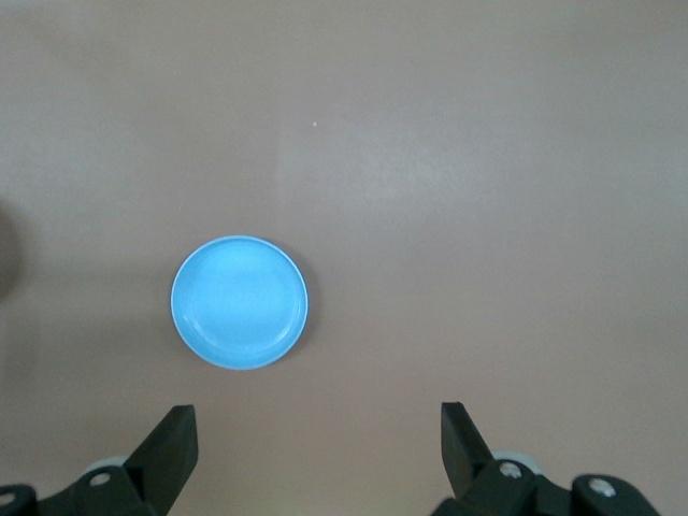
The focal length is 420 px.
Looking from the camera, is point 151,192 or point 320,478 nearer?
point 151,192

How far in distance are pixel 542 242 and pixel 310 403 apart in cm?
44.1

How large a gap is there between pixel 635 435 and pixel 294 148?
728mm

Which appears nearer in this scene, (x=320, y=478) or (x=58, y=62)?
(x=58, y=62)

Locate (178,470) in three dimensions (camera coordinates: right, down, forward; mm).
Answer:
(-54, 68, 133)

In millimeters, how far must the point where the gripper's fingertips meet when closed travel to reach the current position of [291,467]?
575

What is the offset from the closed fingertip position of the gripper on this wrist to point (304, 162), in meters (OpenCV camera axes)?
(-0.051, -0.202, 0.447)

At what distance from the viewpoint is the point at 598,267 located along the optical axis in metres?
0.652

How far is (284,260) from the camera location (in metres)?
0.612

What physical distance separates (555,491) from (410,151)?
0.560 metres

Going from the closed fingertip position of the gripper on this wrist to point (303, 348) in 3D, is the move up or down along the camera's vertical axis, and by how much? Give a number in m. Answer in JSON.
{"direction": "down", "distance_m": 0.078}

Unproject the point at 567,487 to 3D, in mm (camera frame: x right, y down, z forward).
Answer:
(370, 383, 692)

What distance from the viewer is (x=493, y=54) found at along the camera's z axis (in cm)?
60.9

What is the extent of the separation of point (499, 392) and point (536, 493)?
2.052 ft

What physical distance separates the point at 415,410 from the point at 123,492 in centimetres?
61.8

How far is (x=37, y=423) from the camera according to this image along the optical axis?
0.632m

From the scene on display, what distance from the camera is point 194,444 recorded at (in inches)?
5.78

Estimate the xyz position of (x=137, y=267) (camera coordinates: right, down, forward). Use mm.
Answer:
(-311, 11, 614)

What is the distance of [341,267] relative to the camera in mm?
631

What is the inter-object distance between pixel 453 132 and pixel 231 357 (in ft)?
1.544

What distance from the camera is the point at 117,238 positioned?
1.996ft

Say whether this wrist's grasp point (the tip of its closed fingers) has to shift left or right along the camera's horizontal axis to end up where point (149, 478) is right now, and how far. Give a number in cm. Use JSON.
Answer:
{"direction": "left", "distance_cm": 4.4}

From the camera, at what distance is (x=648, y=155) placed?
63.6 centimetres

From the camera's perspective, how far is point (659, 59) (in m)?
0.620
